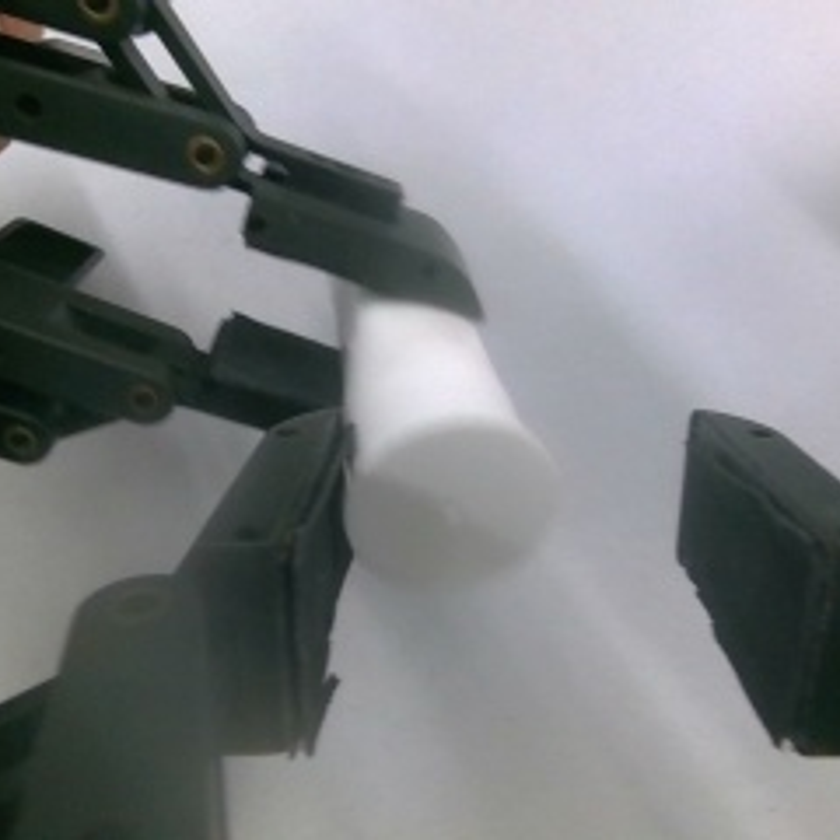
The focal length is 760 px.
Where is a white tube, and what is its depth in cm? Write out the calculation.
Pixel: (449, 498)
Edge pixels: (354, 435), (522, 427)
Size in pixels = sqrt((522 - 354)^2 + (435 - 427)^2) = 168 px
Real size ≈ 2.2 cm
Depth = focal length * real size / size in pixels = 760 * 2.2 / 168 = 10.0 cm
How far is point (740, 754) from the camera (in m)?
0.150
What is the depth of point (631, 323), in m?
0.194
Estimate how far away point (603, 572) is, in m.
0.169
